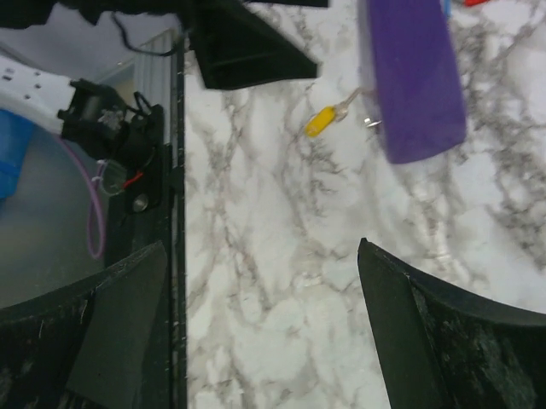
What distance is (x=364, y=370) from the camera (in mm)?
316

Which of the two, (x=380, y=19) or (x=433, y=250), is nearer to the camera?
(x=380, y=19)

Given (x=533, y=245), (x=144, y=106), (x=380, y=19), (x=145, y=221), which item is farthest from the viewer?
(x=144, y=106)

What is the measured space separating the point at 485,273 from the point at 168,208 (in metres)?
0.407

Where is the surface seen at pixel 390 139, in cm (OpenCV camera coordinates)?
(11.3, -6.6, 33.0)

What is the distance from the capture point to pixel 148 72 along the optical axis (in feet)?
2.136

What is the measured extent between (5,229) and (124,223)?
0.347 m

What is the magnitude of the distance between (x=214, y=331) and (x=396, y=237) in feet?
0.772

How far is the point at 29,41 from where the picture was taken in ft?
2.152

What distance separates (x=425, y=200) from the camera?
0.346m

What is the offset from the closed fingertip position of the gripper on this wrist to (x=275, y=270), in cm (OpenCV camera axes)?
(0.6, 5.5, 24.3)

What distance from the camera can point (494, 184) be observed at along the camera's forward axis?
0.323m

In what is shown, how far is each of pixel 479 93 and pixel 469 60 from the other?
46 millimetres

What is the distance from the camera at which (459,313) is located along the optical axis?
7.1cm

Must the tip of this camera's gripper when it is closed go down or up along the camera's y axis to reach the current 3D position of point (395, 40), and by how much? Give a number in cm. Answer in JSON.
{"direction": "up", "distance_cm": 15.0}

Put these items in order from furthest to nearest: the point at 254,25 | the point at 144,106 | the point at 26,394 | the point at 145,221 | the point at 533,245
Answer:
the point at 144,106 > the point at 145,221 > the point at 533,245 > the point at 254,25 > the point at 26,394

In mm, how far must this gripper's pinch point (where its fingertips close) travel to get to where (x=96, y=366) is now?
76

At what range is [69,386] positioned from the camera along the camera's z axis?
0.079m

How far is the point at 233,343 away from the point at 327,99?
32.7 centimetres

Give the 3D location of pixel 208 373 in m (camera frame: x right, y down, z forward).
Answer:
(-0.077, 0.192, 0.383)

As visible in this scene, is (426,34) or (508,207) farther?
(508,207)

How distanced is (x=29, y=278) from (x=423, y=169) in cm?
65.8

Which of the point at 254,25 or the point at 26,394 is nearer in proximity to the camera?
the point at 26,394

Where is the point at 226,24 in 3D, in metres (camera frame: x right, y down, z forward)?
(-0.032, -0.118, 0.216)

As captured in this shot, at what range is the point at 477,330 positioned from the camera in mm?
62

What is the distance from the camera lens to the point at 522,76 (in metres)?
0.347

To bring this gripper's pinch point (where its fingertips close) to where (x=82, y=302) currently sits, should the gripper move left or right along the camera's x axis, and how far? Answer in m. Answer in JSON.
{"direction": "left", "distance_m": 0.043}
